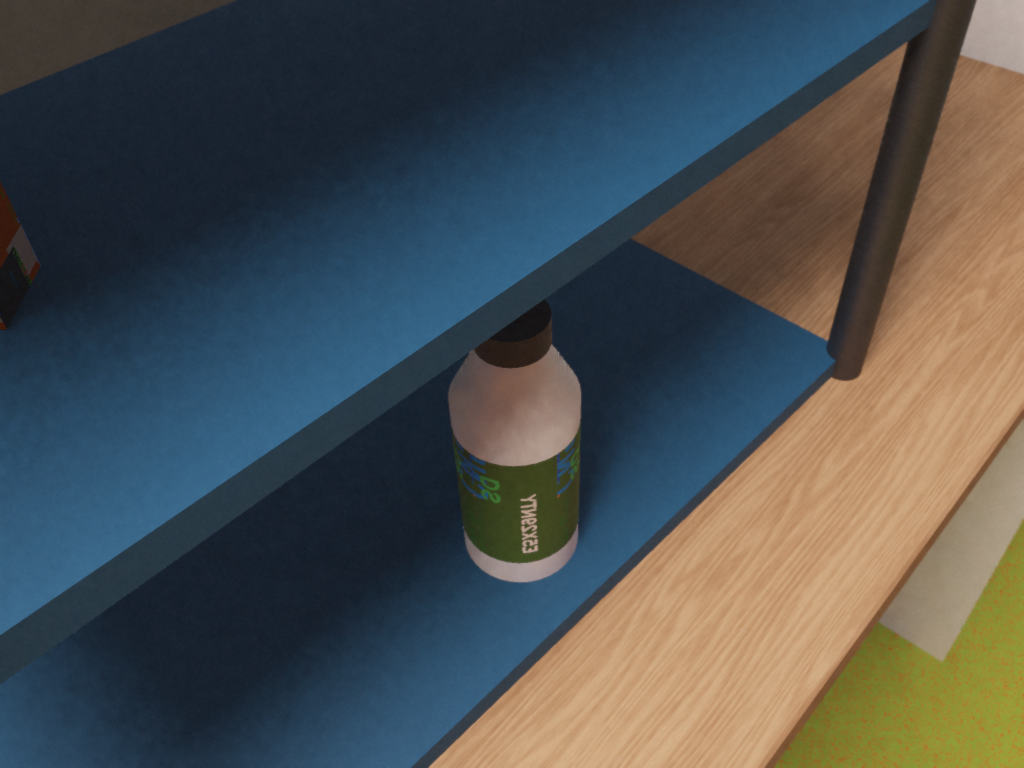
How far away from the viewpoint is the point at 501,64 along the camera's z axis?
355mm

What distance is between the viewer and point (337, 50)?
1.204ft

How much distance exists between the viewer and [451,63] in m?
0.36

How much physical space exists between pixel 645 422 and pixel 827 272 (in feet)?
0.60

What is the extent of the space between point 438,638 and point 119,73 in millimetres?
258

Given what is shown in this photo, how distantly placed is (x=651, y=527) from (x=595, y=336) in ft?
0.44

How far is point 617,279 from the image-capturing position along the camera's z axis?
1.903ft

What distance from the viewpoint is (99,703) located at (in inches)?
15.75

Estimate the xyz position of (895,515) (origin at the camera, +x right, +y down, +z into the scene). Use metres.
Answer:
(0.185, 0.063, 0.468)

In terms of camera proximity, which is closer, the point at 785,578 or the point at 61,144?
the point at 61,144

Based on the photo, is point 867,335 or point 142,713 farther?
point 867,335

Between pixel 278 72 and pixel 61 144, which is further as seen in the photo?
pixel 278 72

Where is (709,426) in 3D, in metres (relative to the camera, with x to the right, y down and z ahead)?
(0.101, 0.022, 0.495)

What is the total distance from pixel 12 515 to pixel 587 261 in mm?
166

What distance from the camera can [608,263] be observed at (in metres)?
0.59

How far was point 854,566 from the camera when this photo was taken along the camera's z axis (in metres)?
0.45

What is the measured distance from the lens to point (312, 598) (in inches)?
17.00

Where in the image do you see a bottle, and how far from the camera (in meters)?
(518, 450), 0.370 meters
